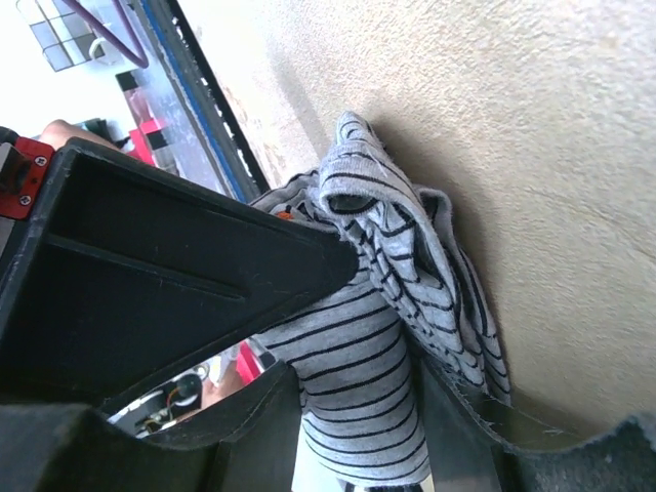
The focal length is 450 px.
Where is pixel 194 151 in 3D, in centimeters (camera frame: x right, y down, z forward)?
(-13.2, -9.5, 46.0)

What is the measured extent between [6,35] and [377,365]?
118.60 inches

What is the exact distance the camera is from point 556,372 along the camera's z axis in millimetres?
93

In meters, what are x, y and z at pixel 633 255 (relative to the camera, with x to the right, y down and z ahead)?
(0.046, 0.001, 0.062)

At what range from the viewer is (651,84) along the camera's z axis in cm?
5.0

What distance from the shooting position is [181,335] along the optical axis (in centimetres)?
12.0

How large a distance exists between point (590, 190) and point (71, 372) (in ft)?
0.384

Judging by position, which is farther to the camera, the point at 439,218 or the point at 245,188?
the point at 245,188

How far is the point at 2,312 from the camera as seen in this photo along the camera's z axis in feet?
0.325

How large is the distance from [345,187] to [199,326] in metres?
0.057

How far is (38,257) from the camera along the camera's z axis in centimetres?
10.3

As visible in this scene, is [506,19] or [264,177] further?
[264,177]

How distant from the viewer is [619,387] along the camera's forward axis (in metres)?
0.077

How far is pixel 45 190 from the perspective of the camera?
106mm

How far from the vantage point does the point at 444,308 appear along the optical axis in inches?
4.00

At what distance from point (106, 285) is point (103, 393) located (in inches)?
1.03
